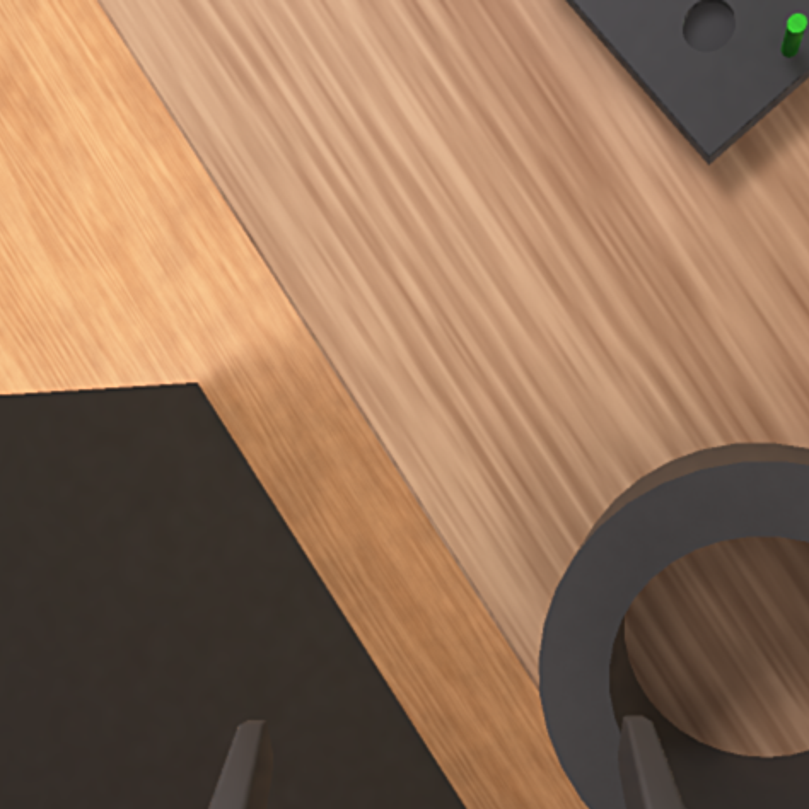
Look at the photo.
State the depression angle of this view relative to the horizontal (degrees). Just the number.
72
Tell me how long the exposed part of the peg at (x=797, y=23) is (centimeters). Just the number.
2.0
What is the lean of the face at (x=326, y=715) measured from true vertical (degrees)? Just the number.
0
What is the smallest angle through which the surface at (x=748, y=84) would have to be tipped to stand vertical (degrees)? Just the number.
90
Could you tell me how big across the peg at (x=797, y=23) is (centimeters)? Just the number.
0.4
